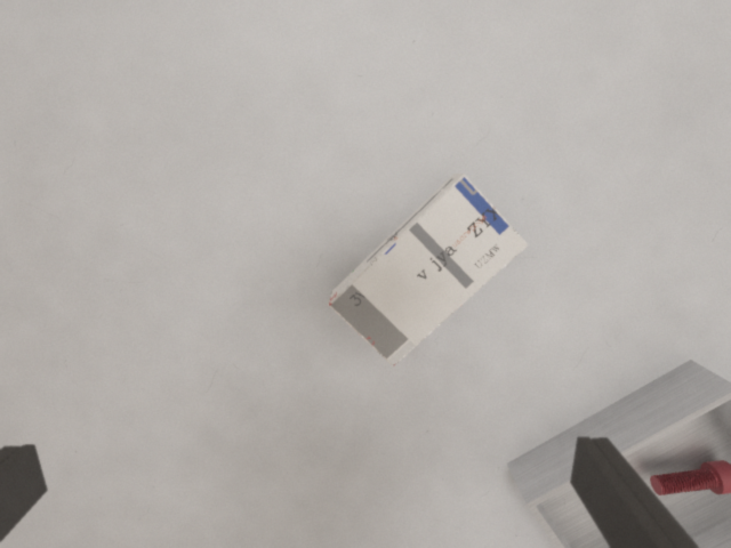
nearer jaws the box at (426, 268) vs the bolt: box
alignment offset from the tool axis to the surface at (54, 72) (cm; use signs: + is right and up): [-12.7, 8.4]
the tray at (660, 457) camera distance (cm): 23.2
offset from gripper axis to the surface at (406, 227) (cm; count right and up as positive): [2.9, 1.8]
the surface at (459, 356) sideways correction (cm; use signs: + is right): 6.0
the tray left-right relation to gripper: right
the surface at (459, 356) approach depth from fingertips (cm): 13.6
